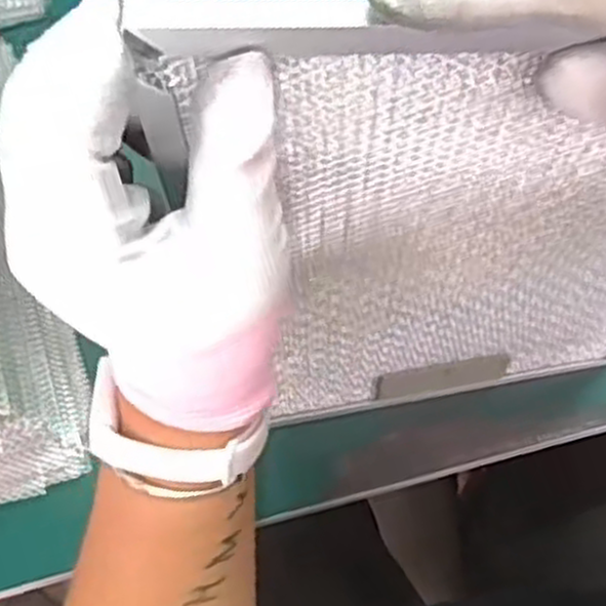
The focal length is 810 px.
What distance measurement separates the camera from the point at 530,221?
1.094 ft

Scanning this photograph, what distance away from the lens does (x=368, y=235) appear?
1.075ft

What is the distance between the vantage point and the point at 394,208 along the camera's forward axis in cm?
31.3

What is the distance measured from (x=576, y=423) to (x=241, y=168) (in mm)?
379

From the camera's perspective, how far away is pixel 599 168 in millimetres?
293

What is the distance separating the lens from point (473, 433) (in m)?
0.54

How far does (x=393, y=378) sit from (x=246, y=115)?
0.964ft

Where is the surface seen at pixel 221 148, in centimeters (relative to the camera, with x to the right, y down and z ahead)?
(-2.2, -4.3, 23.6)

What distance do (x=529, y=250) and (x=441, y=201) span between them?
0.228 feet

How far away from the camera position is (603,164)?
11.45 inches

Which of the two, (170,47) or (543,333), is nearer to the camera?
(170,47)

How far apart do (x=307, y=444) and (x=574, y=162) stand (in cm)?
29.4

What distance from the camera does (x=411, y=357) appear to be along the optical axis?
1.551ft

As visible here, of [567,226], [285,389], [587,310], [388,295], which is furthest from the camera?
[285,389]

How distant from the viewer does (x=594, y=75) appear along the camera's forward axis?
0.742ft

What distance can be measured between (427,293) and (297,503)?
7.61 inches

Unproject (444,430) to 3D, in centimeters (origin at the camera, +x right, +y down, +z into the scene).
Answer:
(9.6, 8.7, 54.2)

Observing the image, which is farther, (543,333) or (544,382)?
(544,382)

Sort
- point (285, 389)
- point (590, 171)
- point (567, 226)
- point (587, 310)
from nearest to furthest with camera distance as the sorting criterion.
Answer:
point (590, 171)
point (567, 226)
point (587, 310)
point (285, 389)

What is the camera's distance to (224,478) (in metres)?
0.30

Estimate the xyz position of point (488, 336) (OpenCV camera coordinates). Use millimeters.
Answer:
(106, 19, 459)

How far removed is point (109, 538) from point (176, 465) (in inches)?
2.38

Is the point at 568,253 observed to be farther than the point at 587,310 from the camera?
No
